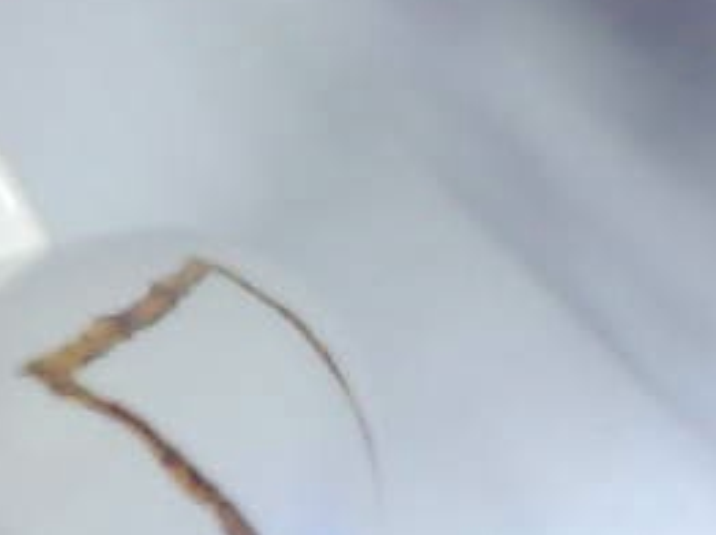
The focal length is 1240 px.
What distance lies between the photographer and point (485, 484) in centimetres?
26.3

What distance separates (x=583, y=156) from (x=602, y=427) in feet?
0.22

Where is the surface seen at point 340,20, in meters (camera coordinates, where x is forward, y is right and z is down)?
(0.307, -0.004, -0.061)

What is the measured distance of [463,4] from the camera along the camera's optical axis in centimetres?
30.9

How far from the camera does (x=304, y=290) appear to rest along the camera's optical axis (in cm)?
27.8

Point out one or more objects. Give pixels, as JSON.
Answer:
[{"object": "white ceramic cup", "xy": [47, 509]}]

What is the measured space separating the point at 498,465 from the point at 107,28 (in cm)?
14.2

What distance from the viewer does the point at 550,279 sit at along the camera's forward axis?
0.921ft

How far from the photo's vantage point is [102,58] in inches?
11.90

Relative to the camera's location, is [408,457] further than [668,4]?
No

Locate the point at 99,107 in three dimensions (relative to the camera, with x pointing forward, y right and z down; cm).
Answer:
(29.7, -6.1, -3.8)

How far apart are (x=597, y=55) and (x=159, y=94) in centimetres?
10.7

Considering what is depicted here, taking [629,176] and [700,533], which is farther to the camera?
[629,176]

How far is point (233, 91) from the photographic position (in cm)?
29.9

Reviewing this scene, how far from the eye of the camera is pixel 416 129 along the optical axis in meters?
0.29

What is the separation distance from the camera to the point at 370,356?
274mm

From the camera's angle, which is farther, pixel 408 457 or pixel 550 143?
pixel 550 143

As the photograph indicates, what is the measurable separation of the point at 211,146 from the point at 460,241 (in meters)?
0.06
